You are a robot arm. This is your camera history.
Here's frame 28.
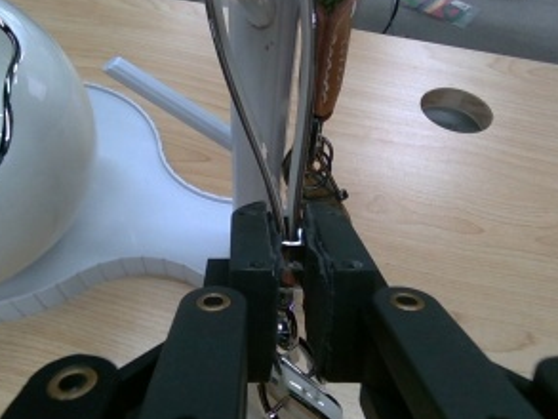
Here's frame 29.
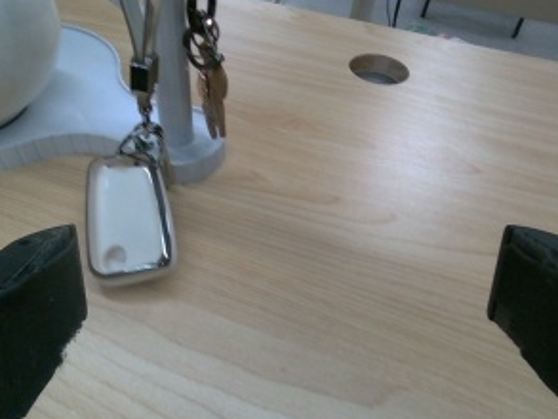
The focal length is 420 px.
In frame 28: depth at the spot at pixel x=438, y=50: 35.1 cm
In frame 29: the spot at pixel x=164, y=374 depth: 16.8 cm
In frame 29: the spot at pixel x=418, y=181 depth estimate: 26.2 cm
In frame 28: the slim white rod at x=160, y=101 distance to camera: 13.8 cm
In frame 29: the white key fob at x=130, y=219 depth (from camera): 19.2 cm
